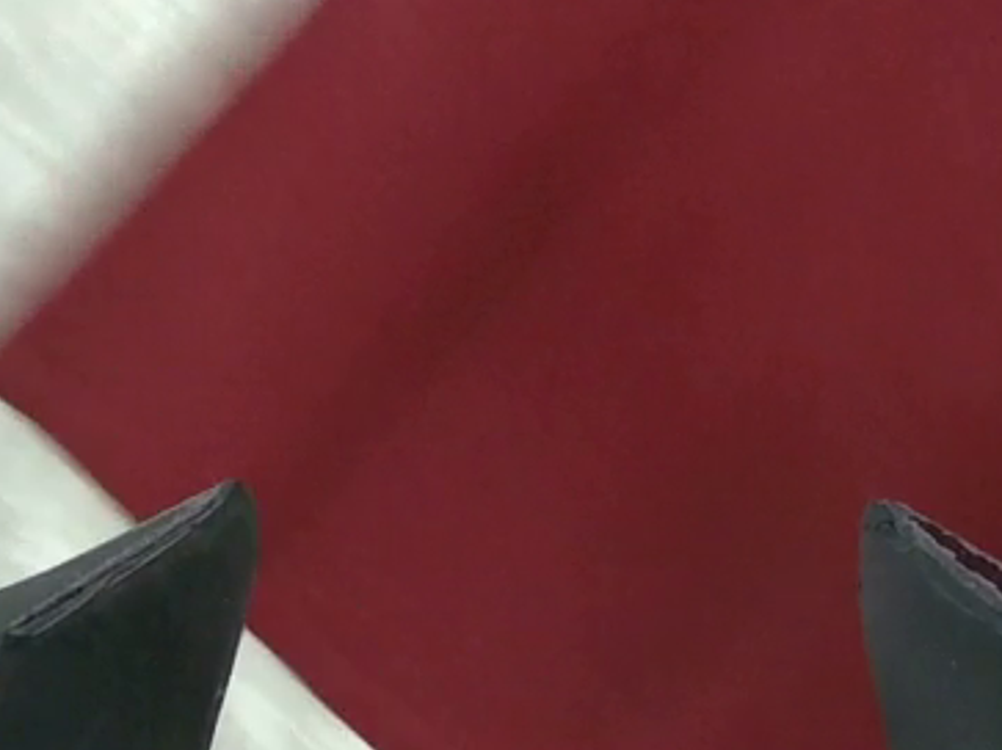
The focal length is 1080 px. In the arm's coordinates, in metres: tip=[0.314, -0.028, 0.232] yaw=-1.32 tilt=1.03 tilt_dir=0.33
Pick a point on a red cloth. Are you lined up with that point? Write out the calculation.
Red cloth: at (840, 119)
Spot straight below the gripper: (666, 544)
Gap right in the image ≈ 0.059 m
Gap up in the image ≈ 0.144 m
Image right, in the arm's axes = (cos(yaw), sin(yaw)) = (cos(-1.32), sin(-1.32)) = (0.248, -0.969)
Image up, in the arm's axes = (-sin(yaw), cos(yaw)) = (0.969, 0.248)
Move = gap right · image right + gap up · image up = 0.059 · (0.248, -0.969) + 0.144 · (0.969, 0.248) = (0.154, -0.021) m
Goal = tip + move = (0.314, -0.028) + (0.154, -0.021) = (0.468, -0.049) m
Distance to move = √(0.154² + (-0.021)²) = 0.155 m
Lined up (within 0.02 m)? 0.155 ≥ 0.02, so no
